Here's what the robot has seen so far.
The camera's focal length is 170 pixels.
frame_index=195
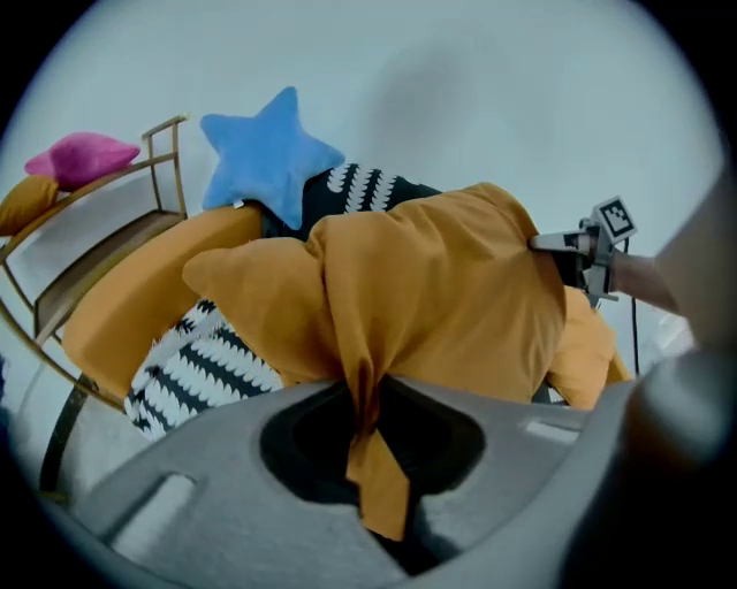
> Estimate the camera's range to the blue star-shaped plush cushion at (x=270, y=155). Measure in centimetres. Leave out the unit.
28.4
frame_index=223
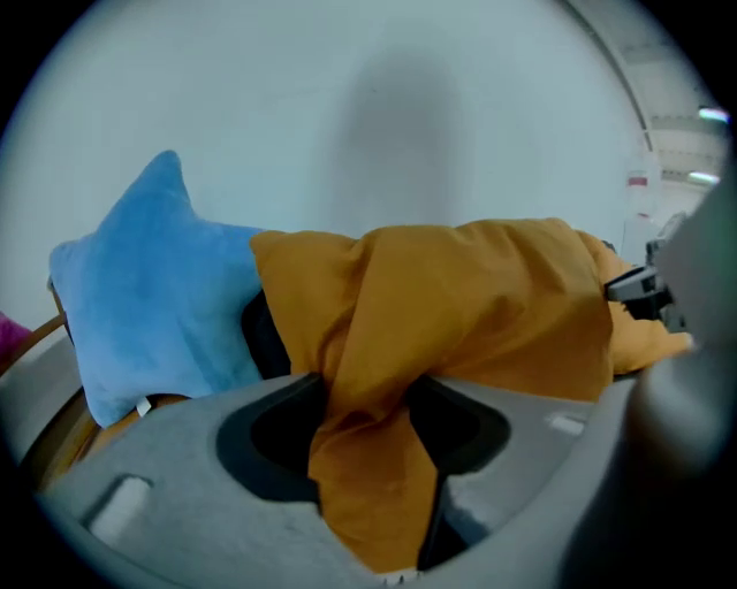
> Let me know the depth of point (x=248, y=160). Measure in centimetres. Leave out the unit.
20.1
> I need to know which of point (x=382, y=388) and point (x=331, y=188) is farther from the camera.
point (x=331, y=188)
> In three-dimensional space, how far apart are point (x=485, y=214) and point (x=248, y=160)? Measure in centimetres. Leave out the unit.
42.9
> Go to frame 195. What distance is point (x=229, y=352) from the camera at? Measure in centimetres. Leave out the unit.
24.3
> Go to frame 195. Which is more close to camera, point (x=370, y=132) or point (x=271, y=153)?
point (x=271, y=153)
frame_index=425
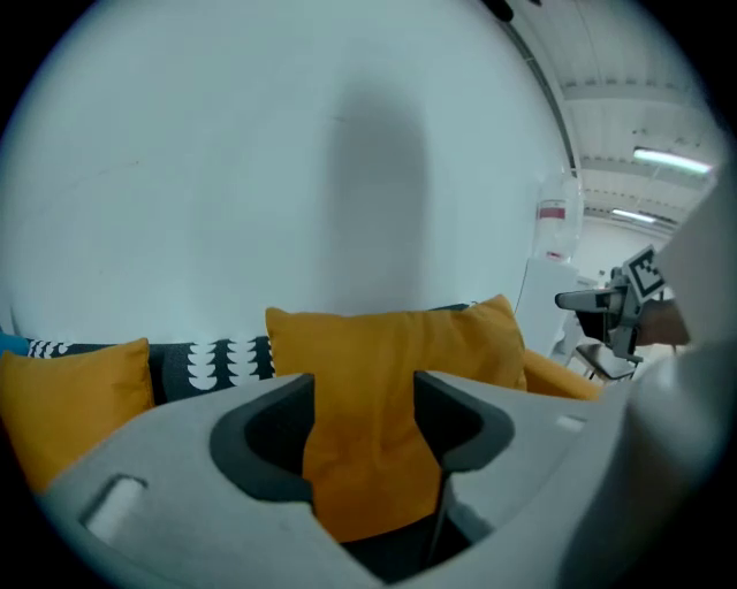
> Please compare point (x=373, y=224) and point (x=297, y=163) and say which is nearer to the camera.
point (x=297, y=163)
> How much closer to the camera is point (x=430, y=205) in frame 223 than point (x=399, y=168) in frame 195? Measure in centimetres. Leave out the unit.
16.1
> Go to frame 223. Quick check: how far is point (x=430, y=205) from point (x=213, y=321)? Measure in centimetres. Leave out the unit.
33.9
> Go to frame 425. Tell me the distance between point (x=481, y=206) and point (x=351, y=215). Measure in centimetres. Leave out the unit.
41.2
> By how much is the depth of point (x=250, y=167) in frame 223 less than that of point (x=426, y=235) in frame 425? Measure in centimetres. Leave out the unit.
14.9
